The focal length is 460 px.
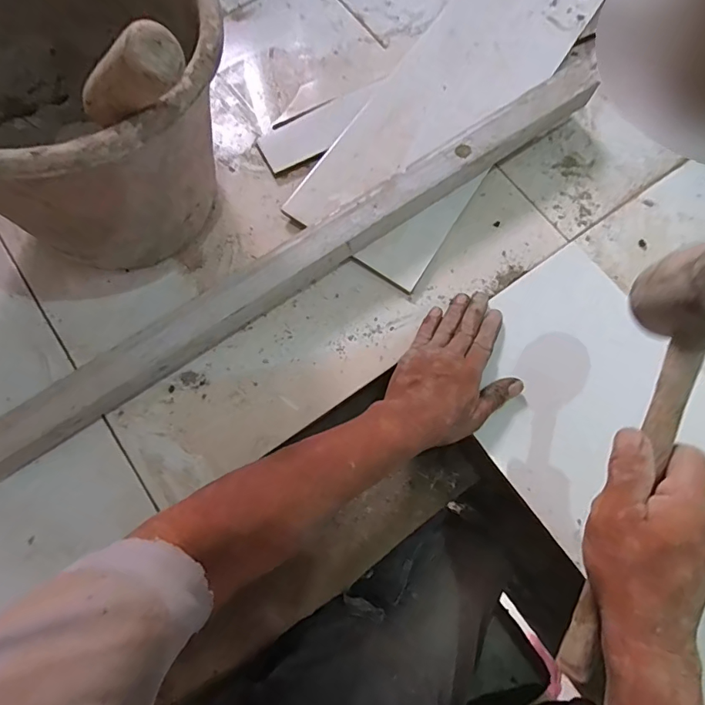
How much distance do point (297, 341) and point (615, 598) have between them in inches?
13.33

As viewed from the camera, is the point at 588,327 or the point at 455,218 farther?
the point at 455,218

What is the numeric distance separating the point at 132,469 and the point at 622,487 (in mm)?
408

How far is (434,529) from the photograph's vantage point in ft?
1.62

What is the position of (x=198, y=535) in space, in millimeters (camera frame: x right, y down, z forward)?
(-100, 119, 294)

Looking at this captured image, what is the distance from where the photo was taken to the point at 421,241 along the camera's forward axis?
0.50 metres

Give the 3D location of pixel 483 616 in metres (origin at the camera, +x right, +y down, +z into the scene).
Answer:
(0.136, 0.275, 0.464)

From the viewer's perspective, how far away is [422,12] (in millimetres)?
628

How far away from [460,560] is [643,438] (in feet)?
0.84

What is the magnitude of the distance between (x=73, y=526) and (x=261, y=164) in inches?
16.73

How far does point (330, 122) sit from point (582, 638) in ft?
1.78

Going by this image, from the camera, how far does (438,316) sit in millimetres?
473

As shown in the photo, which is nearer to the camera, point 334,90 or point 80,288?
point 80,288

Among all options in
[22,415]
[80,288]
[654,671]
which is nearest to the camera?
[654,671]

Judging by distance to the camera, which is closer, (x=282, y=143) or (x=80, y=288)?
(x=80, y=288)

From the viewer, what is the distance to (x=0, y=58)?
0.45 m

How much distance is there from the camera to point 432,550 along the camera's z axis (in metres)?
0.48

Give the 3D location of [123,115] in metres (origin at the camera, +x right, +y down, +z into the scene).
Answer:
(-0.152, -0.157, 0.322)

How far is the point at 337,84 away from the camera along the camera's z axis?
57.2 cm

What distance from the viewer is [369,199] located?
1.539 feet

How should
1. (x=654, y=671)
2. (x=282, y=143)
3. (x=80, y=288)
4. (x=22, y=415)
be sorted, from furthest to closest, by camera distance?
(x=282, y=143) > (x=80, y=288) > (x=22, y=415) > (x=654, y=671)

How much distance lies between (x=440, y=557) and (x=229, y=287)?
13.65 inches

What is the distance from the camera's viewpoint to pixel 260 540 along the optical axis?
0.32 metres
